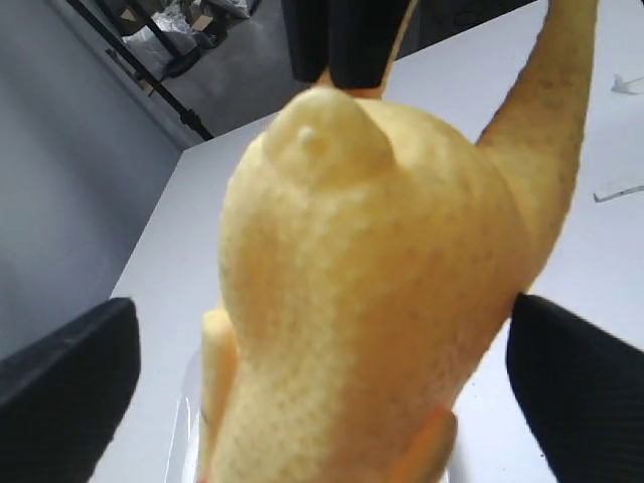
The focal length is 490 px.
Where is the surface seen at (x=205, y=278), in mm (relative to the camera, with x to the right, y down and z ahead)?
(-131, 68, 570)

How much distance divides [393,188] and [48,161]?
0.91 m

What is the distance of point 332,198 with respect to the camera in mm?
83

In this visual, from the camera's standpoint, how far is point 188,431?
0.44m

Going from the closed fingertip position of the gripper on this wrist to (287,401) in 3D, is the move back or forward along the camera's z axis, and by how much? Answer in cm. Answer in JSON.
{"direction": "back", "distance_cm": 2.9}

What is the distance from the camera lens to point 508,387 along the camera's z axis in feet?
1.06

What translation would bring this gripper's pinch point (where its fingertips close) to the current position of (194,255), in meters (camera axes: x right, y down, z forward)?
(-0.156, 0.012, 0.493)

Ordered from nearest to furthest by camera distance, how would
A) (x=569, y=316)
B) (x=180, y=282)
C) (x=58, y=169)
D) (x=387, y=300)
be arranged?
(x=387, y=300) < (x=569, y=316) < (x=180, y=282) < (x=58, y=169)

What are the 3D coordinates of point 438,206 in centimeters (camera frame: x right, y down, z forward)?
(2.0, -0.2, 8.4)

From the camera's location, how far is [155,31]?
278.6 cm

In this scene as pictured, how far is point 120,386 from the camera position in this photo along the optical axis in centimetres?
10.9

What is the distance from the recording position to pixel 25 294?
0.77 meters

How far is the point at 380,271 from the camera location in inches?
3.22

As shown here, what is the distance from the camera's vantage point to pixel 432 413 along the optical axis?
94 millimetres

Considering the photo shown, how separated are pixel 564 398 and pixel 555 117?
57mm

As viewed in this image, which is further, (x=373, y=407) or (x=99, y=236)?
(x=99, y=236)

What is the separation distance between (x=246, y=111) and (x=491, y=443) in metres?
2.07

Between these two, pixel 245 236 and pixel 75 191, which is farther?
pixel 75 191

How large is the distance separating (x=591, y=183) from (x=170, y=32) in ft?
9.21

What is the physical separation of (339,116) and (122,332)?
0.224 ft

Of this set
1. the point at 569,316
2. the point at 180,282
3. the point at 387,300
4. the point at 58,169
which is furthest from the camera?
the point at 58,169

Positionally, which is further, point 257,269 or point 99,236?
point 99,236

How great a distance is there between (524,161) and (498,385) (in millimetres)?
266

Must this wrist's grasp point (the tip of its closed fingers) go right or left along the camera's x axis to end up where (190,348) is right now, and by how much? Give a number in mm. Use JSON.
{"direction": "left", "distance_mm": 133}

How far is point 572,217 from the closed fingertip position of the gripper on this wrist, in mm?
320

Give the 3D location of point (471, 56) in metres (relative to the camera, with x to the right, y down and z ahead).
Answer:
(0.171, -0.183, 0.562)

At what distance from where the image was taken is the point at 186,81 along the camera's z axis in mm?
2817
